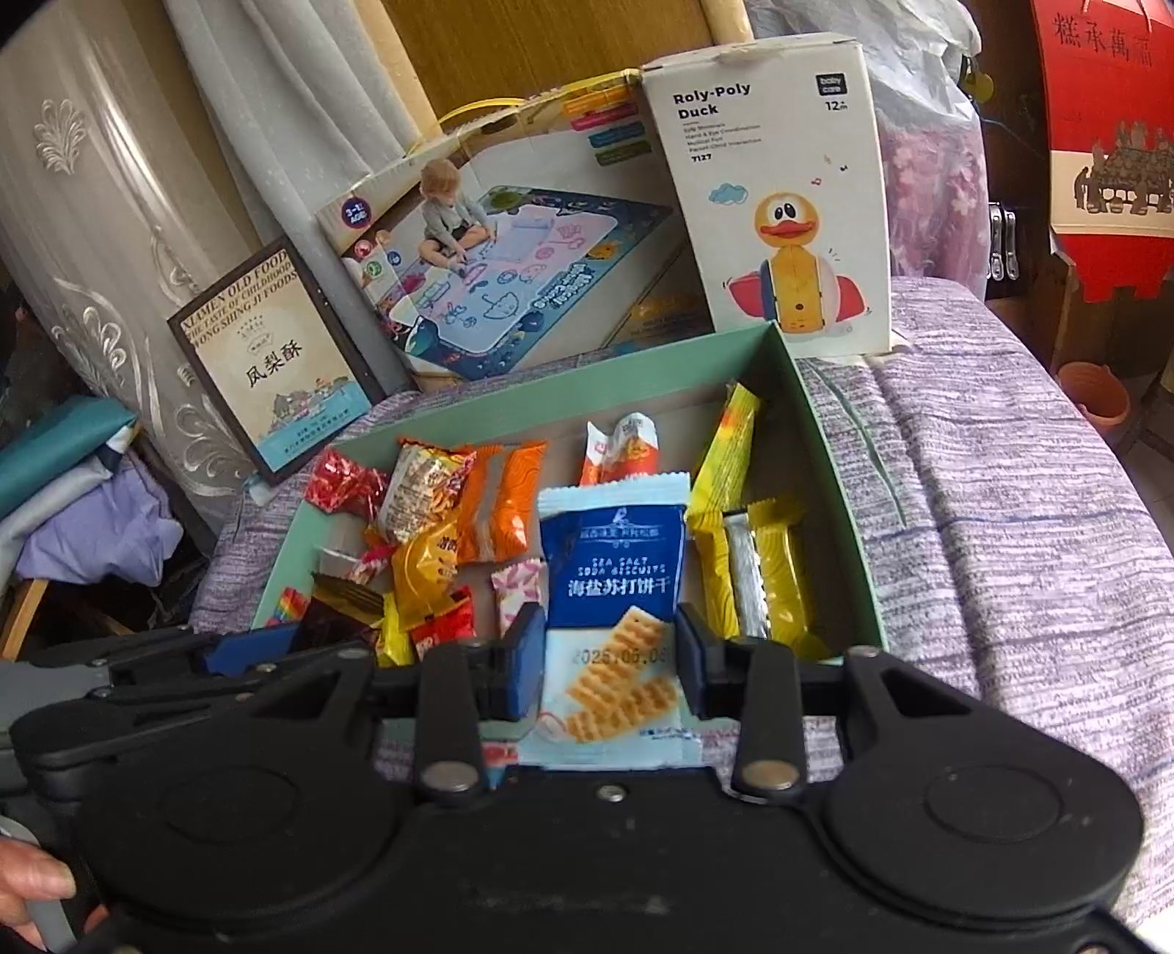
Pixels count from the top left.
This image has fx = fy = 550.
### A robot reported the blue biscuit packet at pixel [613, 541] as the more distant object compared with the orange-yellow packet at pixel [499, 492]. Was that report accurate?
no

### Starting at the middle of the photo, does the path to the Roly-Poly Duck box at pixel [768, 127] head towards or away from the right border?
towards

